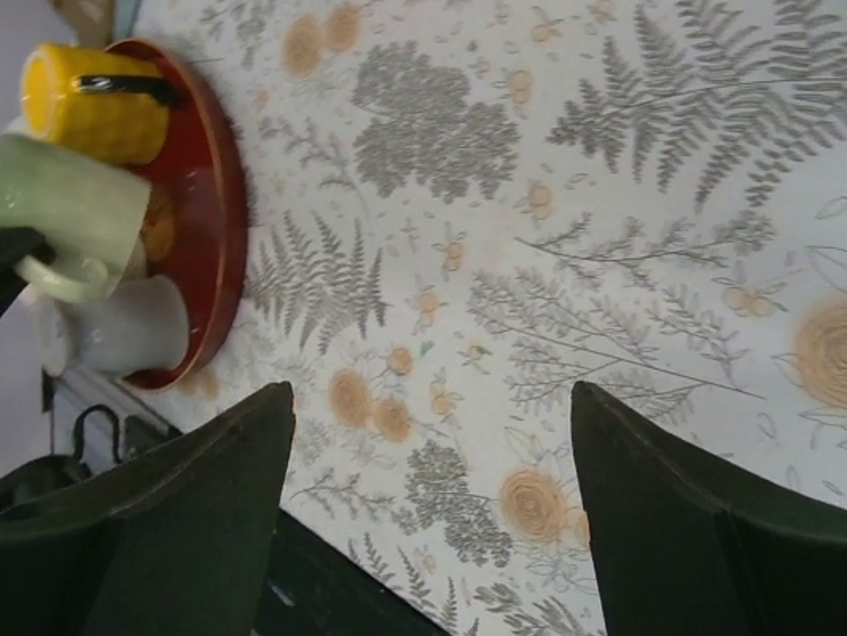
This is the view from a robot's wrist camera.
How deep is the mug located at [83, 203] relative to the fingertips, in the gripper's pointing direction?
21.2cm.
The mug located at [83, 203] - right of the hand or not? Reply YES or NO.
NO.
